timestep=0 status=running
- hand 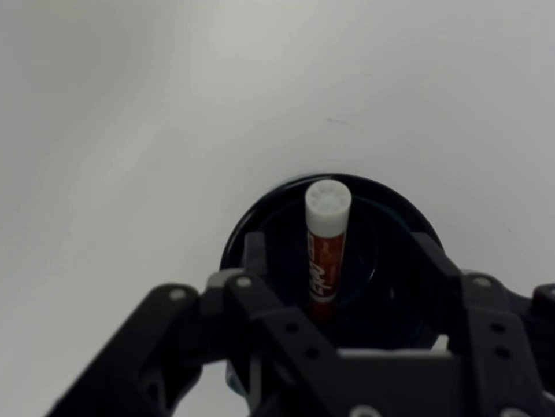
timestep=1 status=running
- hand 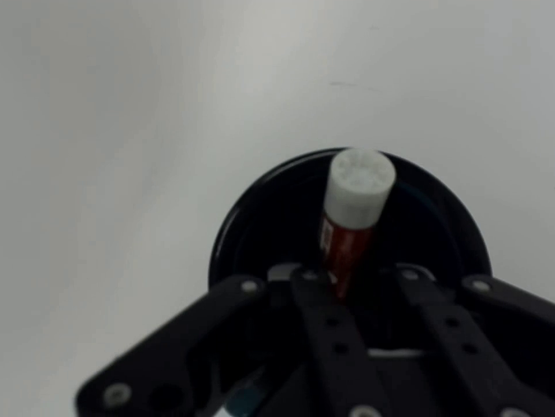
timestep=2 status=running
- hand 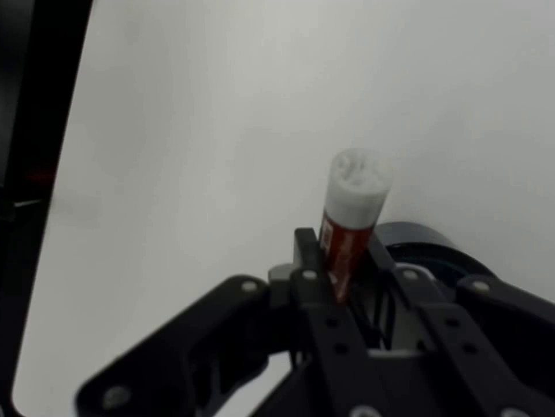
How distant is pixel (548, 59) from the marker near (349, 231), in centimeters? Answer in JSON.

{"value_cm": 25.1}

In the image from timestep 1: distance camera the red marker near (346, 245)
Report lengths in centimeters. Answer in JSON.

{"value_cm": 13.6}

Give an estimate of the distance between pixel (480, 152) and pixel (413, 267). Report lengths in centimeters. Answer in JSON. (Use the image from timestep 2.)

{"value_cm": 21.0}

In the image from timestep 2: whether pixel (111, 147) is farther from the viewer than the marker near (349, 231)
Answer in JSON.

{"value": true}

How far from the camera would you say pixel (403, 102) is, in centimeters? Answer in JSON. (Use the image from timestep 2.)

{"value_cm": 31.0}

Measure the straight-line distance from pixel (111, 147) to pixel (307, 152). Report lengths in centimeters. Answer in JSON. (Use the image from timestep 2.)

{"value_cm": 16.1}

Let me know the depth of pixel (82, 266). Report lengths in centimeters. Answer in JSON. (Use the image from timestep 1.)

{"value_cm": 25.6}

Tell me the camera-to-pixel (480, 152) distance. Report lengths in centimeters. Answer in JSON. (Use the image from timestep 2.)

{"value_cm": 30.9}

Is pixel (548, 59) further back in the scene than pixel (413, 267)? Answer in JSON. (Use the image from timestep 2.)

{"value": true}

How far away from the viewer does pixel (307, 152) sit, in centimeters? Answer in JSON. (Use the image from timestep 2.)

{"value_cm": 32.4}

